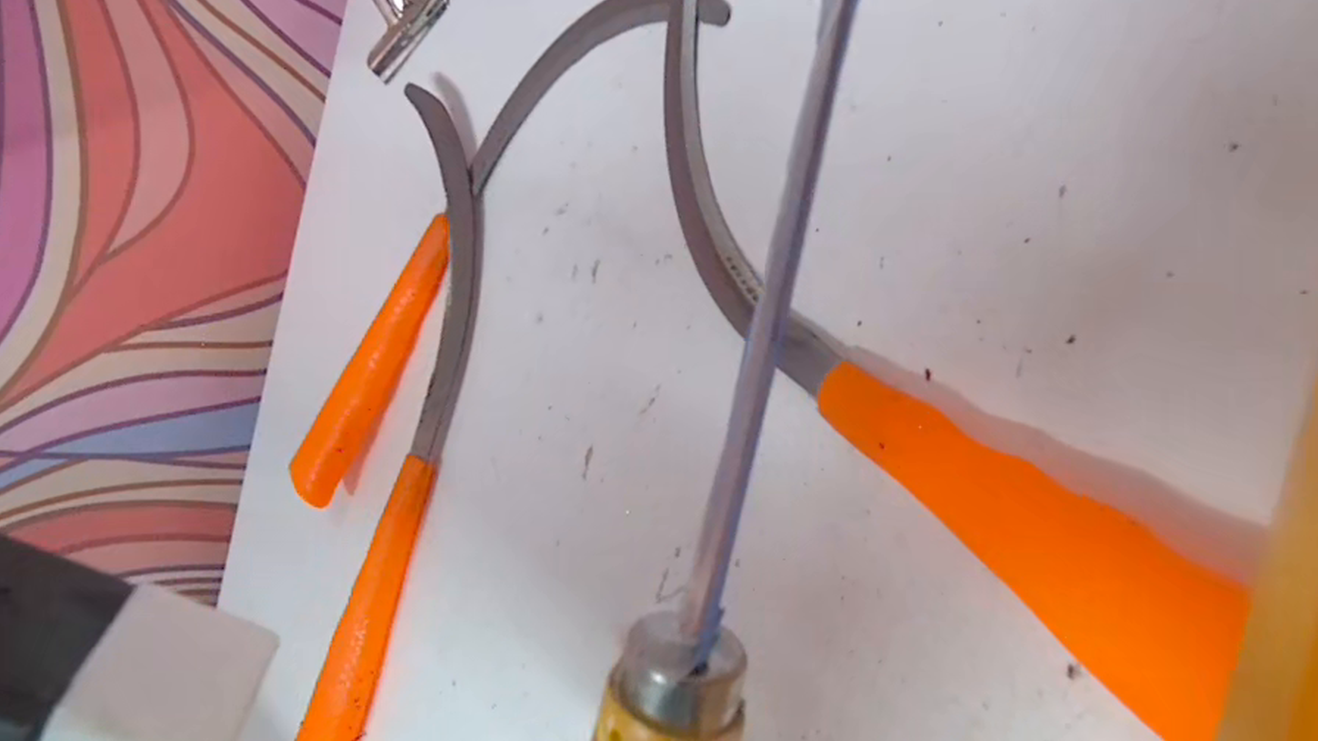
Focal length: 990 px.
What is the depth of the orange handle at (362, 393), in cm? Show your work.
Real size ≈ 13.5 cm
Edges: (305, 500), (446, 240)
Size in the image = √((446 − 305)² + (500 − 240)²) = 296 px
Depth = focal length × real size ÷ size in the image = 990 × 13.5 ÷ 296 = 45.2 cm
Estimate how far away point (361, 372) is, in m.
0.446
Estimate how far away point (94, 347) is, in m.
0.556
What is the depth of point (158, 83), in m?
0.547
